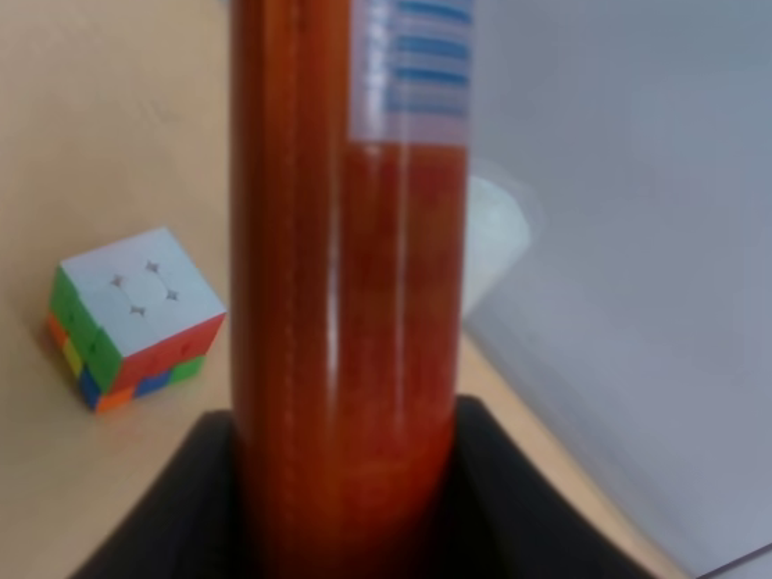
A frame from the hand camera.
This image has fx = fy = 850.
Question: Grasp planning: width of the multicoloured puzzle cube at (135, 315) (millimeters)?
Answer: 79 mm

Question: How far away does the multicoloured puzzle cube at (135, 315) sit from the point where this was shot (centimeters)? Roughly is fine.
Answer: 38 cm

